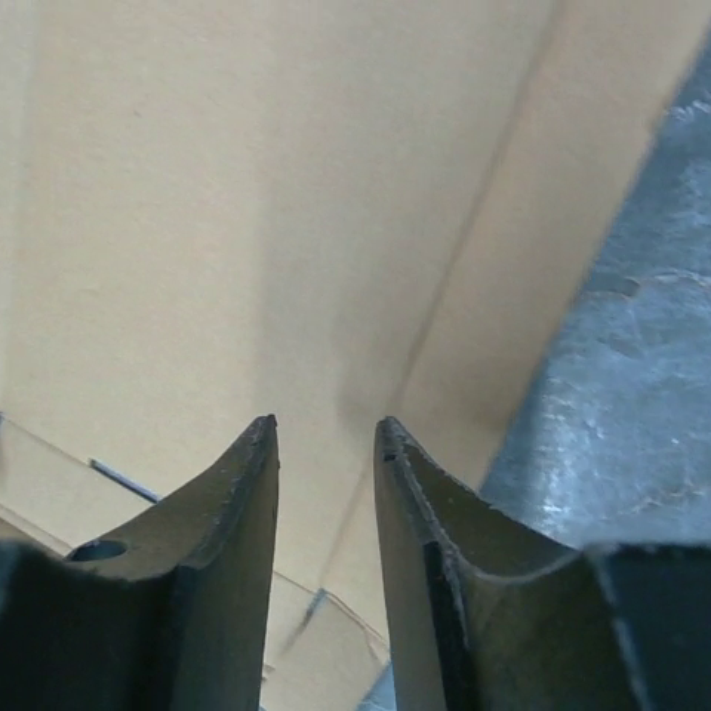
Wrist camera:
How far the fingers are from the box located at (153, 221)?
Approximately 8.2 centimetres
